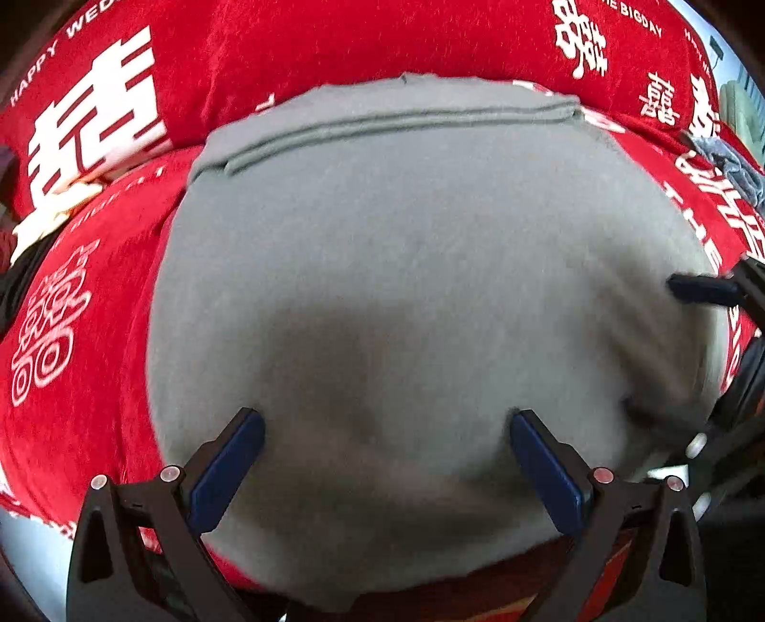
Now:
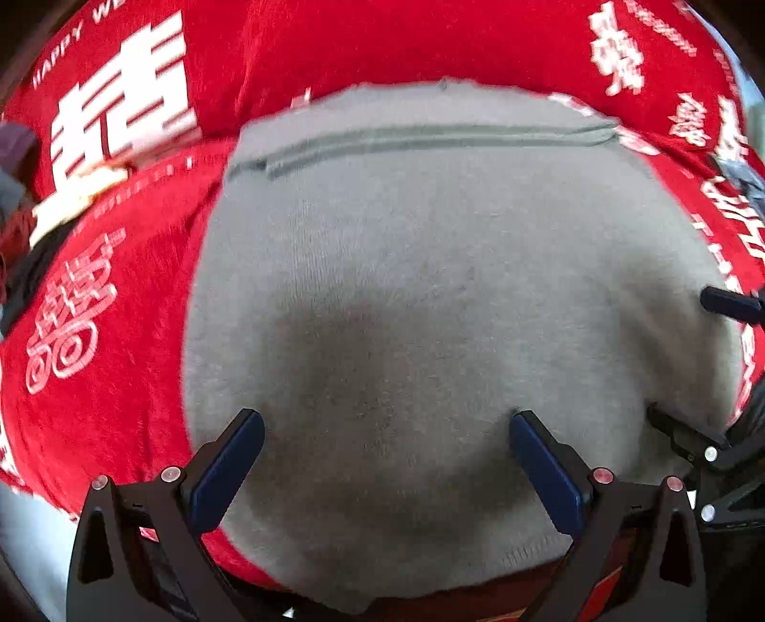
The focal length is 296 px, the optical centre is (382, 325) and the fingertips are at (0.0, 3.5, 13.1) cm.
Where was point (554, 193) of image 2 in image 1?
[522, 173]
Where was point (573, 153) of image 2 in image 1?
[537, 132]
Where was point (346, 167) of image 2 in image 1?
[303, 159]
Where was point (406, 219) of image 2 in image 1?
[372, 208]
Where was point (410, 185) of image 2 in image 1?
[370, 173]
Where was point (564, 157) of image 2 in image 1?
[528, 137]
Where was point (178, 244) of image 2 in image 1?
[147, 248]
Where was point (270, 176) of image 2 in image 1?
[230, 174]
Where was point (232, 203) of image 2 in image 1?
[195, 204]
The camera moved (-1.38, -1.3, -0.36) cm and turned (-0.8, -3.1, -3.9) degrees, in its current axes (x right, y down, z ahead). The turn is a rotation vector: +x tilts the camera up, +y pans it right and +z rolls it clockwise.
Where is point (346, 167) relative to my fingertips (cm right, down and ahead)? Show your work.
In image 1: (303, 159)
Lens distortion: too large to triangulate
Depth by eye ≈ 18.1 cm
Right of the camera ≈ -2.5 cm
Down from the camera ≈ -10.8 cm
From the fingertips = (right, down, depth) - fingertips = (-2.5, -10.8, 18.1) - (0.0, 3.5, 13.1) = (-2.5, -14.3, 5.0) cm
Between the fingers? no
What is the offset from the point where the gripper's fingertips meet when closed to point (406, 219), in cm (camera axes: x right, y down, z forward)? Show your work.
In image 1: (372, 208)
Lens distortion: too large to triangulate
Depth by eye ≈ 15.3 cm
Right of the camera ≈ 1.3 cm
Down from the camera ≈ -5.7 cm
From the fingertips = (right, down, depth) - fingertips = (1.3, -5.7, 15.3) - (0.0, 3.5, 13.1) = (1.3, -9.2, 2.2) cm
Between the fingers? no
